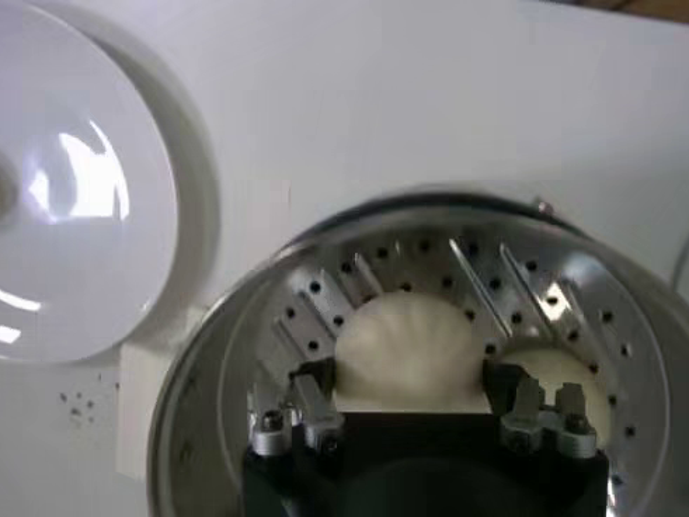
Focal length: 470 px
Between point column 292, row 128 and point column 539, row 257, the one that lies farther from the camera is point column 292, row 128.
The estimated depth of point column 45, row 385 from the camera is 20.0 in.
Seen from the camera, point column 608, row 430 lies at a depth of 10.2 in.
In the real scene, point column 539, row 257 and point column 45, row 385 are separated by 19.9 in, point to point.
